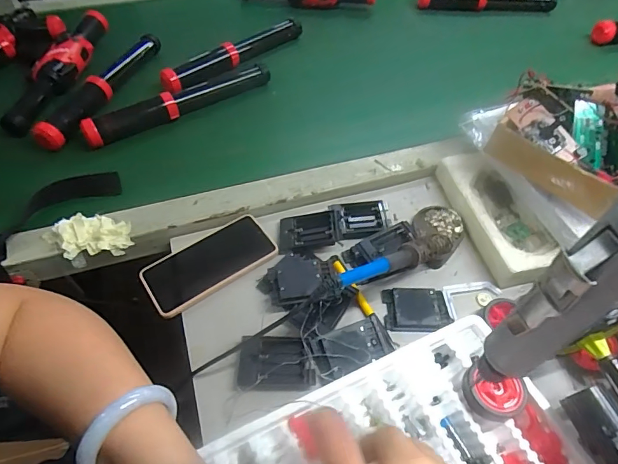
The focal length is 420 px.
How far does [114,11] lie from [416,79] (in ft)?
2.266

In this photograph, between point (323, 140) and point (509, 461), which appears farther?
point (323, 140)

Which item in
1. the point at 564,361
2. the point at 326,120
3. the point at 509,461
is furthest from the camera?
the point at 326,120

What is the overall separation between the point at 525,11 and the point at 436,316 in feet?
2.591

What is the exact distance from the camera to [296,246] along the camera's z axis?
544mm

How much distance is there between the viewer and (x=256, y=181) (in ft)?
1.989

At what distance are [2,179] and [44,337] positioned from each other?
15.59 inches

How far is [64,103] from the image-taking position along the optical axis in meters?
0.672

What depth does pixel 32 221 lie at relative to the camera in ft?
1.798

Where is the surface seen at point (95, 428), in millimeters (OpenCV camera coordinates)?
(-138, 127, 273)

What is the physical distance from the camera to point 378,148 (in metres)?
0.667

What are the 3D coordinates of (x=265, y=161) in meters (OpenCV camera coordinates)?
(-0.066, -0.108, 0.633)

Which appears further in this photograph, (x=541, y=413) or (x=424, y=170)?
(x=424, y=170)

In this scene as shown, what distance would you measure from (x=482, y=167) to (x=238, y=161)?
36.6 centimetres

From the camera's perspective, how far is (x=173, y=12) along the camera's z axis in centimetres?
96.7

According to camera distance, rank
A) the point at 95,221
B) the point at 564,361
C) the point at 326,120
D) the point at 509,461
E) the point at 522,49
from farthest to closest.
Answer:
the point at 522,49 → the point at 326,120 → the point at 95,221 → the point at 564,361 → the point at 509,461

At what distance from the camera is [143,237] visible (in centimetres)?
54.7

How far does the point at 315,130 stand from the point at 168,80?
0.874 feet

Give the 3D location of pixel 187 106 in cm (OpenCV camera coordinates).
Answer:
(-20.6, -21.4, 70.5)

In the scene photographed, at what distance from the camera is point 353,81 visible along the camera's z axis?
0.799 metres

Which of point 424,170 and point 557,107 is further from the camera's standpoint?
point 424,170

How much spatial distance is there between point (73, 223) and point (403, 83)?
2.102 ft

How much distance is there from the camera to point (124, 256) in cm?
54.4
